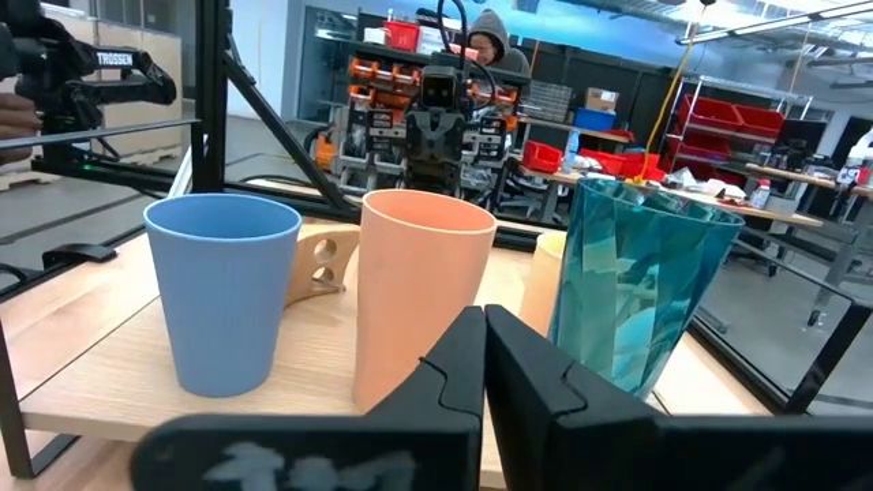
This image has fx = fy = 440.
1. Suppose someone mistakenly exchanged the positions of the orange cup @ (428, 231) and the blue cup @ (225, 338). Would the blue cup @ (225, 338) end up on the right or left of the orange cup @ (428, 231) from this camera's view?
right
2. If the robot pushed the orange cup @ (428, 231) sideways toward the blue cup @ (225, 338), would it push to the right or left, as seen by the camera?
left
